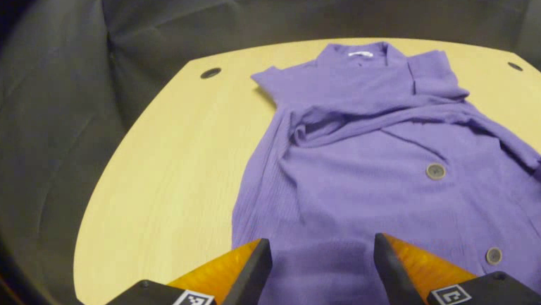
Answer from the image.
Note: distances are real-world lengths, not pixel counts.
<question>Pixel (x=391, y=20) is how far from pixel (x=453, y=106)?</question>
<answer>approximately 0.445 m</answer>
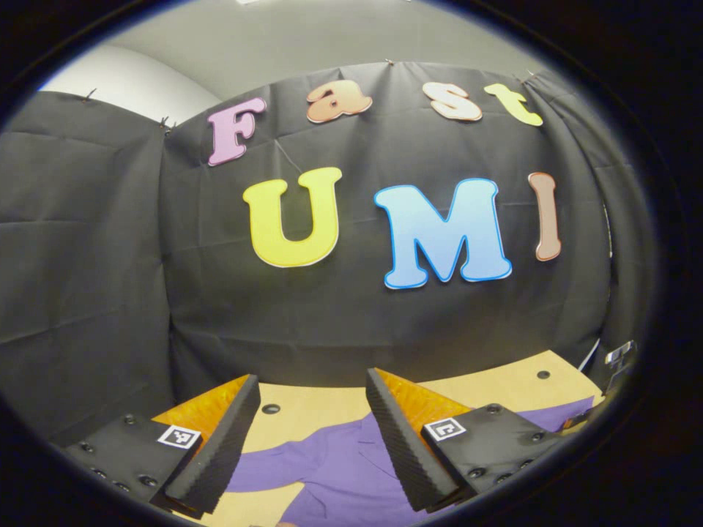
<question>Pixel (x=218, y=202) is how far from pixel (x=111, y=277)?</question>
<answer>approximately 0.622 m</answer>
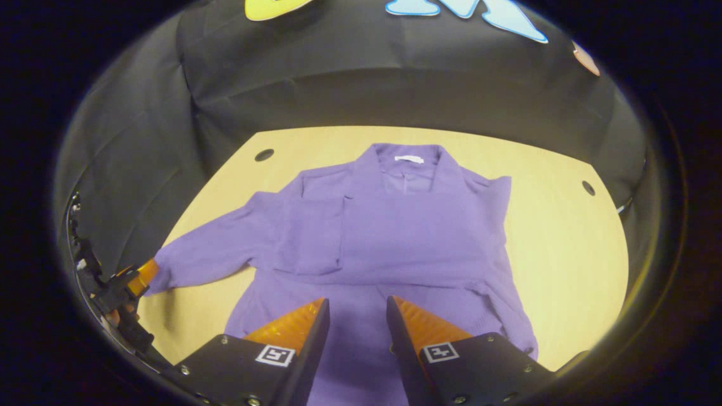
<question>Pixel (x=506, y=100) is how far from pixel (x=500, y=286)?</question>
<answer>approximately 0.449 m</answer>
